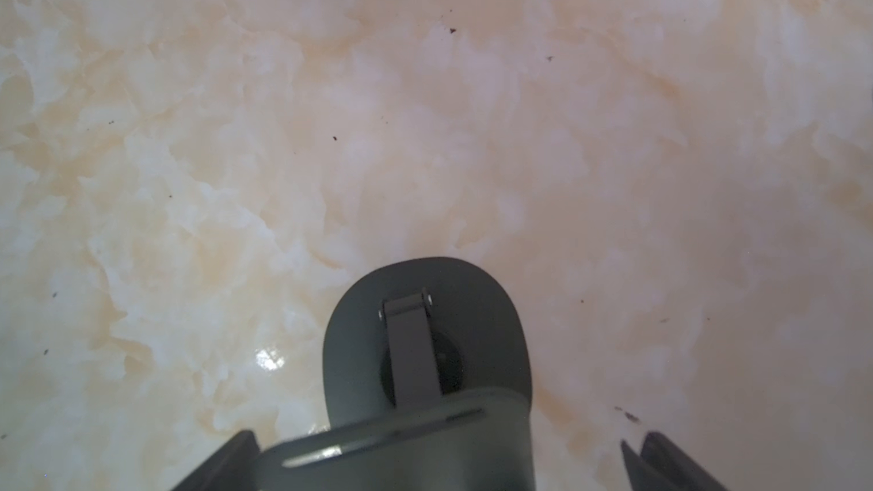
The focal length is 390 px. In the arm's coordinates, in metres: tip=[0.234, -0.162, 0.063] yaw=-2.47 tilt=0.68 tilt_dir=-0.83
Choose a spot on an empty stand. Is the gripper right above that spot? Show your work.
Empty stand: pixel (480, 344)
Going straight down, the gripper lands at: (440, 456)
Error right in the picture ≈ 0.013 m
Error up in the picture ≈ 0.021 m
Picture right, in the arm's axes = (cos(yaw), sin(yaw)) = (cos(-2.47), sin(-2.47)) = (-0.783, -0.622)
Picture up, in the arm's axes = (-sin(yaw), cos(yaw)) = (0.622, -0.783)
Move = error right × picture right + error up × picture up = 0.013 × (-0.783, -0.622) + 0.021 × (0.622, -0.783) = (0.003, -0.025) m
New position = tip + move = (0.234, -0.162) + (0.003, -0.025) = (0.237, -0.187) m
Distance to move = √(0.003² + (-0.025)²) = 0.025 m
Lined up (within 0.02 m)? 0.025 ≥ 0.02, so no
